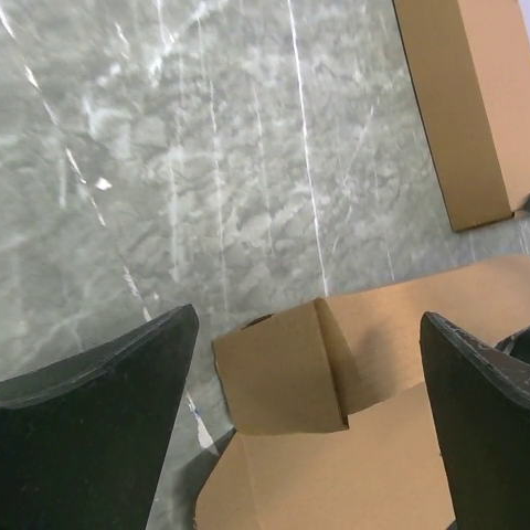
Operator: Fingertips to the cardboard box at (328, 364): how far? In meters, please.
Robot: 0.027
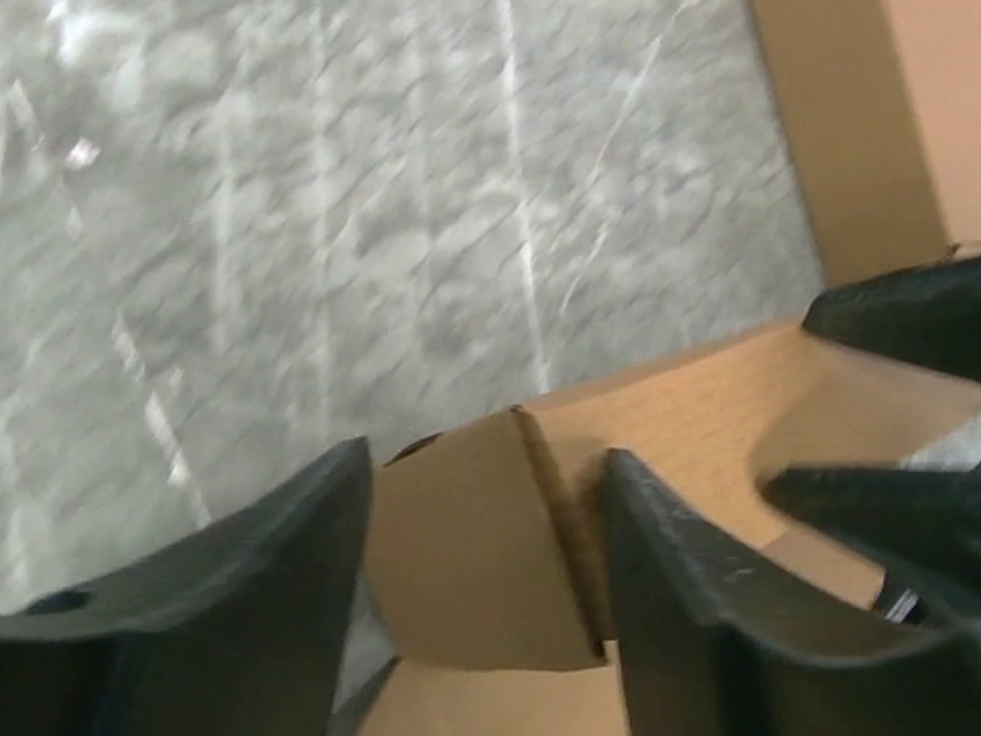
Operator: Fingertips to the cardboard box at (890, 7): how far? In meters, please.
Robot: 0.318
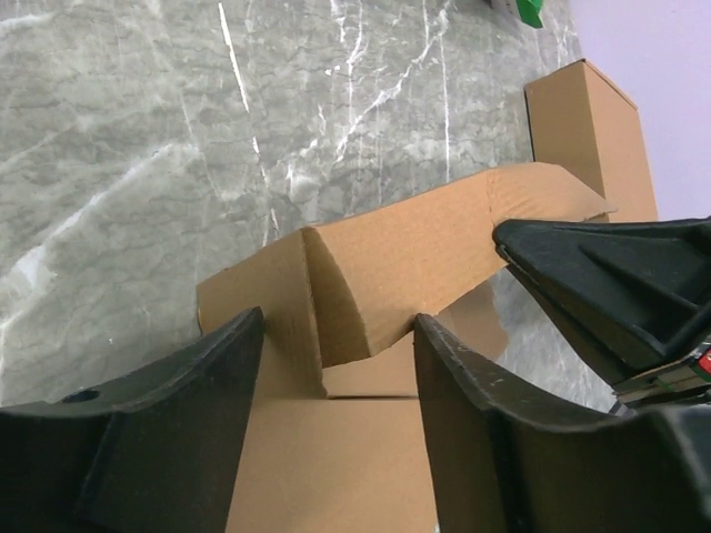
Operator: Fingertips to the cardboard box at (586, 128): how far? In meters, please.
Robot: 0.399
